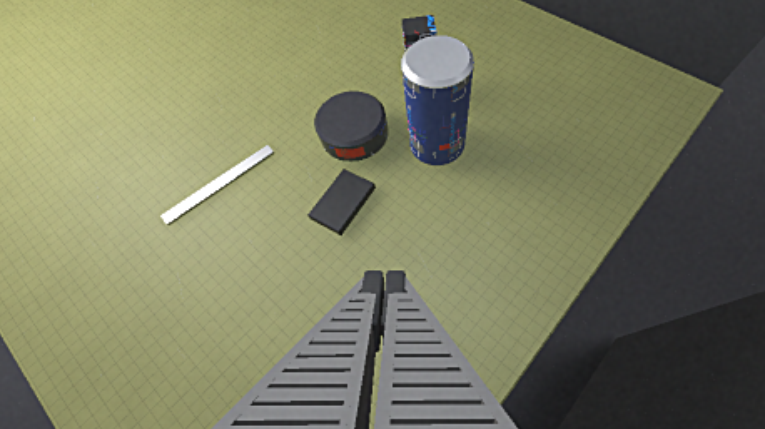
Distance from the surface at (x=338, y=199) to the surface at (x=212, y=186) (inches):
6.2 inches
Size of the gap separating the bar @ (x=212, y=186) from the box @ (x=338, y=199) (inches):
3.8 inches
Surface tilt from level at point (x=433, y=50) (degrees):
0°
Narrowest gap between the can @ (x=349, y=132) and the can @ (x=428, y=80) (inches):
1.1 inches
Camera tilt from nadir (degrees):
29°
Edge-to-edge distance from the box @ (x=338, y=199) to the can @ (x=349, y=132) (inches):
0.6 inches
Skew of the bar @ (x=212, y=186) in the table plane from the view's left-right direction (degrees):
39°
